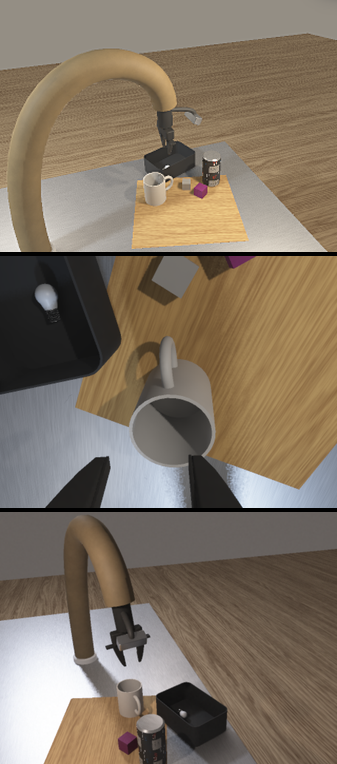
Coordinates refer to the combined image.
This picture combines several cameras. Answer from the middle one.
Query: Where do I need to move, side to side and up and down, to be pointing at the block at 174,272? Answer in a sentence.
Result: You point straight at the block at 174,272 after moving 15 mm right and 68 mm up.
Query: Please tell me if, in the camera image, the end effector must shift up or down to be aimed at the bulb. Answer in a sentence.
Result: To face the bulb head-on, the arm should shift in its camera frame up.
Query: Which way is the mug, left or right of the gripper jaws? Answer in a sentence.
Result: Horizontally, the mug is offset from the gripper to the right.
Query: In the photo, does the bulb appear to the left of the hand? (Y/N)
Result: Y.
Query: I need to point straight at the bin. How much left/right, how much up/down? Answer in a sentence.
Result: The planar move that aligns the end effector with the bin is 140 mm left and 12 mm up.
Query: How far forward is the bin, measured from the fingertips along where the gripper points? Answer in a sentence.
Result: For the fingertips to be even with the bin, the arm must advance 197 mm.
